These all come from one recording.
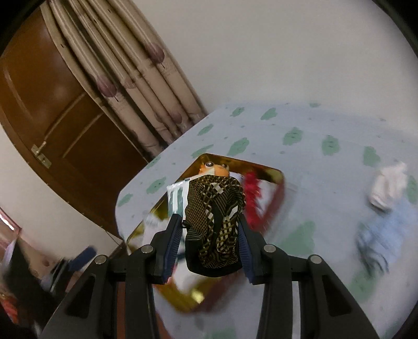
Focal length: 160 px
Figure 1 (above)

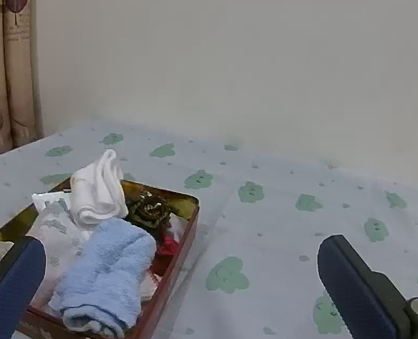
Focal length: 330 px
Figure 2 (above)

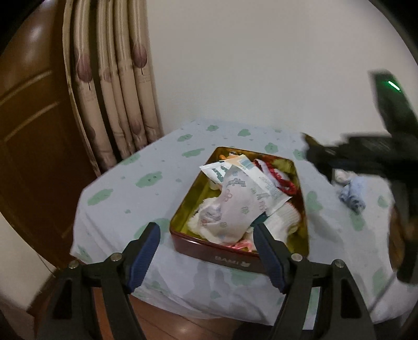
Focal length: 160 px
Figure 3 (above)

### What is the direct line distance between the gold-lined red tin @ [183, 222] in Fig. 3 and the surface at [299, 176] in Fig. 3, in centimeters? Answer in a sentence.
From the gold-lined red tin @ [183, 222] in Fig. 3 to the surface at [299, 176] in Fig. 3 it is 29.6 centimetres.

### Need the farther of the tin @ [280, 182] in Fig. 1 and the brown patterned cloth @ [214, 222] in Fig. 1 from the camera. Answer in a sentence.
Between the tin @ [280, 182] in Fig. 1 and the brown patterned cloth @ [214, 222] in Fig. 1, the one lying at greater depth is the tin.

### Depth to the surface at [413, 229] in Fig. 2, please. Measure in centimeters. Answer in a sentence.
The range from the camera to the surface at [413, 229] in Fig. 2 is 45.2 centimetres.

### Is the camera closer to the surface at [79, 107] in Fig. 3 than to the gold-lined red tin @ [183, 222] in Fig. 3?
no

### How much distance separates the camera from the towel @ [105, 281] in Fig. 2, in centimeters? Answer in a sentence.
Seen from the camera, the towel @ [105, 281] in Fig. 2 lies at a depth of 22.6 centimetres.

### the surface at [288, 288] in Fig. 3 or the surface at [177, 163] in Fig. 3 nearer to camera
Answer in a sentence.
Of the surface at [177, 163] in Fig. 3 and the surface at [288, 288] in Fig. 3, the one nearer the lens is the surface at [288, 288] in Fig. 3.

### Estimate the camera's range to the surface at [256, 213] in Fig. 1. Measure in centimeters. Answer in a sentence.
The estimated depth of the surface at [256, 213] in Fig. 1 from the camera is 20.4 centimetres.

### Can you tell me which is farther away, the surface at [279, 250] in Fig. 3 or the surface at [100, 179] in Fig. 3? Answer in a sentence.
From the camera's viewpoint, the farther of the surface at [279, 250] in Fig. 3 and the surface at [100, 179] in Fig. 3 is the surface at [100, 179] in Fig. 3.

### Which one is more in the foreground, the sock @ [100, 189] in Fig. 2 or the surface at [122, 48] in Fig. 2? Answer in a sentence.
Between the surface at [122, 48] in Fig. 2 and the sock @ [100, 189] in Fig. 2, the nearer to the camera turns out to be the sock @ [100, 189] in Fig. 2.

